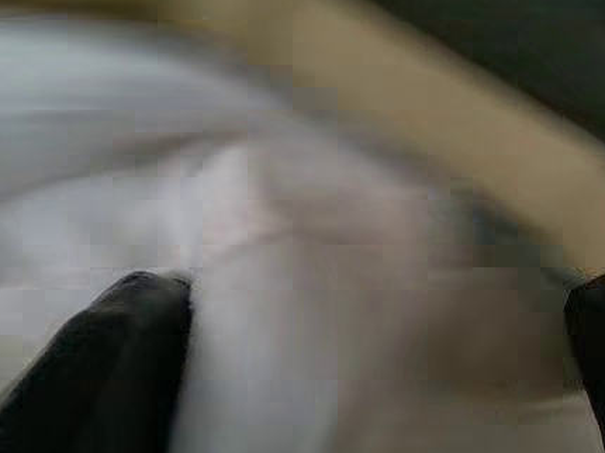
distant one of the spot at [338, 386], the spot at [207, 246] - the spot at [207, 246]
distant one of the blurred white cloth located at [283, 239], the spot at [116, 187] - the spot at [116, 187]
distance from camera to the spot at [206, 282] - 8.7 centimetres
measured depth of the spot at [48, 346] - 7.2 centimetres
the spot at [284, 222] depth - 8.7 centimetres
